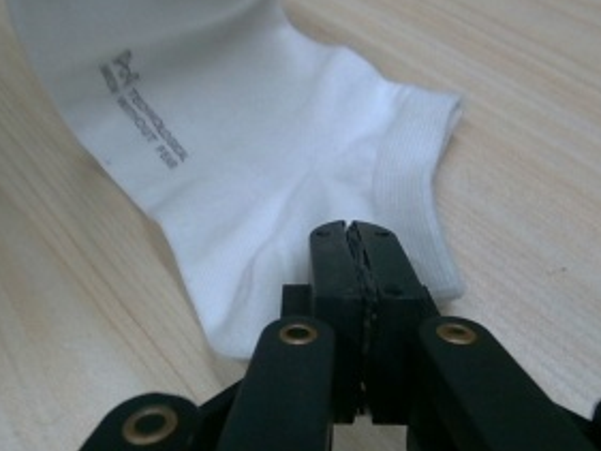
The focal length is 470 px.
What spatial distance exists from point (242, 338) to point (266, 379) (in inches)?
1.25

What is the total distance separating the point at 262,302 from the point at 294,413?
40 mm

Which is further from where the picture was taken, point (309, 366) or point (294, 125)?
point (294, 125)

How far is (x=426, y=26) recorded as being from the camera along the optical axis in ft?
0.53

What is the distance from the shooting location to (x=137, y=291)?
12.0 cm

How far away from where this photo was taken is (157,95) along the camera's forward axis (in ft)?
0.44

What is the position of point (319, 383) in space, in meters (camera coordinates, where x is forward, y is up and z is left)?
(0.059, -0.020, -0.002)

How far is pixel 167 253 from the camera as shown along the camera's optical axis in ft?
0.38

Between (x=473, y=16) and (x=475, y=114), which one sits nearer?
(x=475, y=114)

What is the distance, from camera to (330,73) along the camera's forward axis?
136mm

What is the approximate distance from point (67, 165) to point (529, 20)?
15.9 cm

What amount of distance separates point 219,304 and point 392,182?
4.7 centimetres

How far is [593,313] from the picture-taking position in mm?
108

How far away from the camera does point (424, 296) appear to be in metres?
0.07

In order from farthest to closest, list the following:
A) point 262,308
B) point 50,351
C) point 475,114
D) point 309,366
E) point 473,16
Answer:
1. point 473,16
2. point 475,114
3. point 50,351
4. point 262,308
5. point 309,366

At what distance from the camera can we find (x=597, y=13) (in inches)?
6.19

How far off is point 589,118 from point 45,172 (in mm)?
163

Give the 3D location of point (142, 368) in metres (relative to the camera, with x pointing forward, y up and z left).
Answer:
(0.110, -0.034, 0.037)

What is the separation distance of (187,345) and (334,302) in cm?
5.1

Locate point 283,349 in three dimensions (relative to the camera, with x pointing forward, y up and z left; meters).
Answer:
(0.066, -0.018, 0.002)

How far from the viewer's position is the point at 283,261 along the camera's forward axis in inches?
3.82

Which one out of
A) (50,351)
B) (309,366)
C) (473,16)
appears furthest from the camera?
(473,16)
